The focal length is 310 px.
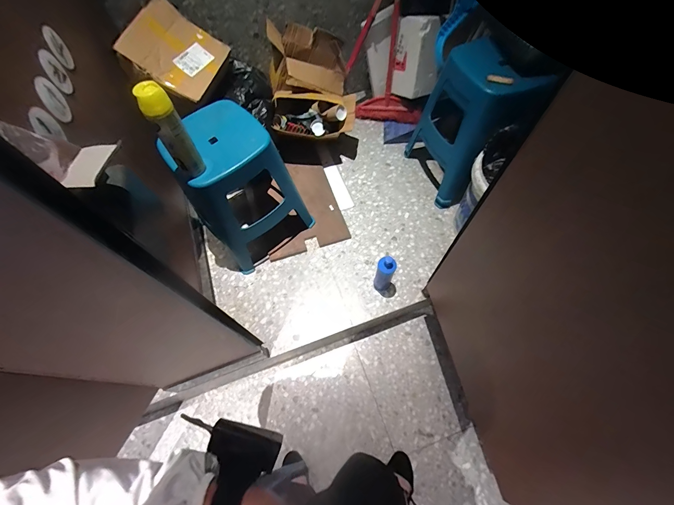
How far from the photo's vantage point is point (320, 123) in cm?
119.1

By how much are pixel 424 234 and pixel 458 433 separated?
0.71 m

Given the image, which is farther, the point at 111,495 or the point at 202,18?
the point at 202,18

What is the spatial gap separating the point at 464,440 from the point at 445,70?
1.23 metres

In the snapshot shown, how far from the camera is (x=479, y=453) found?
1019 mm

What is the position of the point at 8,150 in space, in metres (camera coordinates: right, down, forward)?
(-0.286, -0.089, 0.265)

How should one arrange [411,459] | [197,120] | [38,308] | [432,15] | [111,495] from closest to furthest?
[111,495] < [38,308] < [197,120] < [411,459] < [432,15]

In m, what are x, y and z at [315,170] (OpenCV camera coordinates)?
(-0.094, -0.364, 1.354)

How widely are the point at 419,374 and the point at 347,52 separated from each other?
4.567 feet

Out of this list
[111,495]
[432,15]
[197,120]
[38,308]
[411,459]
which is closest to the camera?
[111,495]

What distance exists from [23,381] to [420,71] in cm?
152.7

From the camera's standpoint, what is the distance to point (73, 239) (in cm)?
42.8

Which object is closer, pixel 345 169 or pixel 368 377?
pixel 368 377

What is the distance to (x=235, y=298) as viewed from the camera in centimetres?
112.4

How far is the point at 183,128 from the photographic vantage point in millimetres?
702

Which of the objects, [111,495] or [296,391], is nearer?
[111,495]

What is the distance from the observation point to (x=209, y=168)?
2.710 ft

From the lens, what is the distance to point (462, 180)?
3.750 feet

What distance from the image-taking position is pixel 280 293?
1134mm

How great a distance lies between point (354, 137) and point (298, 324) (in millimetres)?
904

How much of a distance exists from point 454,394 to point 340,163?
104.1 centimetres

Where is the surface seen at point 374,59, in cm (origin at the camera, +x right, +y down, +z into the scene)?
(16.6, -84.6, 133.8)

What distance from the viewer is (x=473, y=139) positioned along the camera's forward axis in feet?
3.31
